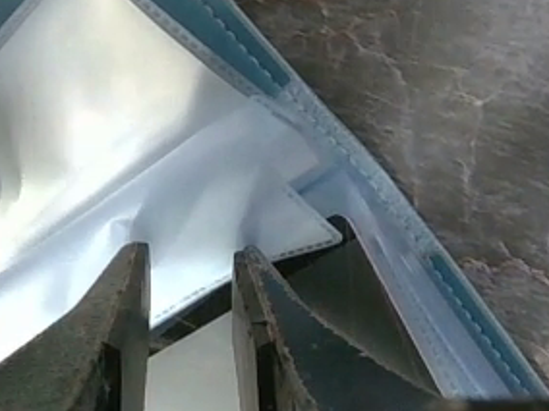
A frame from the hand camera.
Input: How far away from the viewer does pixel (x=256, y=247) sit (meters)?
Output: 0.143 m.
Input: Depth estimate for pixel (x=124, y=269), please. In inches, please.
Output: 5.1 in.
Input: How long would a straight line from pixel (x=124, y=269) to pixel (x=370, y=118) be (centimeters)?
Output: 5.3 cm.
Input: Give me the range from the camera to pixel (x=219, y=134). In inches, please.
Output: 5.4 in.
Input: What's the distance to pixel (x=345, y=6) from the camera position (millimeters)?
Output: 138 mm.
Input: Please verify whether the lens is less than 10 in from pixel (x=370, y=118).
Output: Yes.
